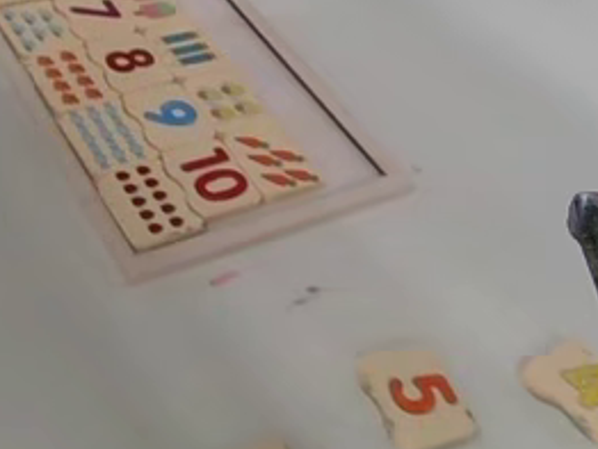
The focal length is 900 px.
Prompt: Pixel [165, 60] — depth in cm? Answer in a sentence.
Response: In this image, the depth of pixel [165, 60] is roughly 37.6 centimetres.

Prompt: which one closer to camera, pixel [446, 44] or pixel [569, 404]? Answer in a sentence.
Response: In the depth comparison of pixel [446, 44] and pixel [569, 404], the closer one is pixel [569, 404].

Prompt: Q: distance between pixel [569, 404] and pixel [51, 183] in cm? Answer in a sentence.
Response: distance from pixel [569, 404] to pixel [51, 183] is roughly 19.2 centimetres

